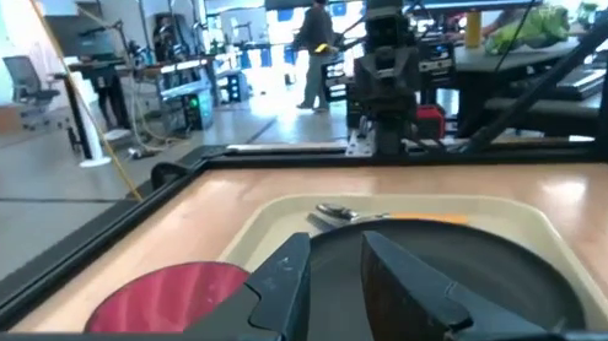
At what distance from the camera does pixel (25, 243) appear (feet)? Format: JSON Answer: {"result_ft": 8.0}
Pixel (17, 49) or pixel (458, 58), farther from camera? Format: JSON Answer: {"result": "pixel (17, 49)"}
How far off is pixel (248, 23) from whoever took this picture (feet)? Format: JSON Answer: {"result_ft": 17.6}
Could you check if pixel (440, 319) is closer to the camera than 0.08 ft? Format: JSON Answer: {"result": false}
